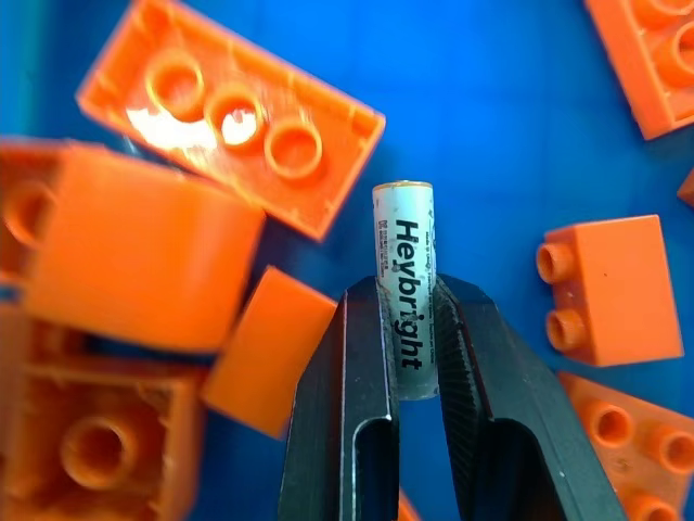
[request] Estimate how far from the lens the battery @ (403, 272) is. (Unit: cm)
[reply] 9.2 cm
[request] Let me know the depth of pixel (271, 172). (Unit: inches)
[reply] 3.7 in
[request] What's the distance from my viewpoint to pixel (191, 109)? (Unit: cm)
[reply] 9.2 cm
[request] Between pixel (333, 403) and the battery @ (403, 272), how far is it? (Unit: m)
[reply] 0.038 m
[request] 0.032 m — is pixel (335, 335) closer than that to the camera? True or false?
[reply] false
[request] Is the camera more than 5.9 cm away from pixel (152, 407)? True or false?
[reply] true
